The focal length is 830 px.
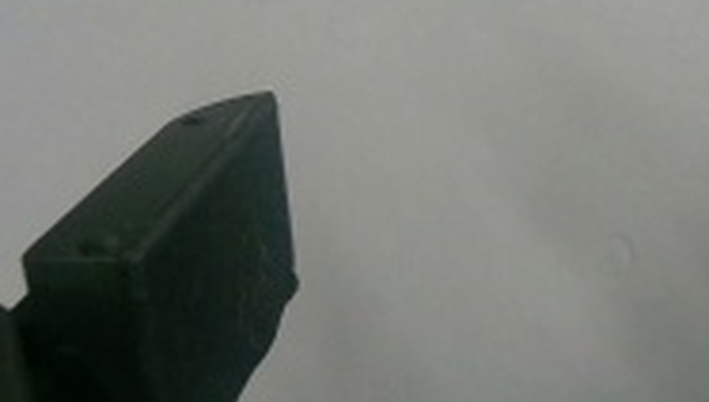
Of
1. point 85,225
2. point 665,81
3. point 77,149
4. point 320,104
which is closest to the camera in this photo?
point 85,225

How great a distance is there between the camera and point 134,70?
7.37 inches

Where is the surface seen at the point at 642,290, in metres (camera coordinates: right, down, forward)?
(0.046, 0.014, 0.126)

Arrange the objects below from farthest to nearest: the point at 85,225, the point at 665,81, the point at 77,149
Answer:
the point at 77,149 > the point at 665,81 > the point at 85,225

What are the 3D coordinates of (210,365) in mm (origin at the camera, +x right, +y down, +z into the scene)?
(-14, 16, 88)

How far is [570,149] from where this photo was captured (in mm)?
138

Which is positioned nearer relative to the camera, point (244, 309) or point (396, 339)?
point (244, 309)

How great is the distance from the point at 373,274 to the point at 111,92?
7.6 centimetres

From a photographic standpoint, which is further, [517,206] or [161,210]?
[517,206]

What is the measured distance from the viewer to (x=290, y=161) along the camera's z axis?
16.3 cm

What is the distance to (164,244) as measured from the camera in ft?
0.258

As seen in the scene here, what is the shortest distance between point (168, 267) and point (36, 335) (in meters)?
0.012

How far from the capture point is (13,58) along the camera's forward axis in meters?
0.205

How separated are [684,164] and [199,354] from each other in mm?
83

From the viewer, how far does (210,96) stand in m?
0.176

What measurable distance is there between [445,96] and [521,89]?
0.015 metres

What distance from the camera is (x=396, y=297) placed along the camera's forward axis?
5.73 inches

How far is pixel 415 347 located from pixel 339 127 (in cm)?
4.5

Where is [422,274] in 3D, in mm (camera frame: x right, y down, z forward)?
(12, 13, 144)

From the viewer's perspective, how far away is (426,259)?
145mm

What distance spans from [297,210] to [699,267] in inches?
2.92

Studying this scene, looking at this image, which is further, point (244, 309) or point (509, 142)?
point (509, 142)

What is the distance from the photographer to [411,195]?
0.490 feet
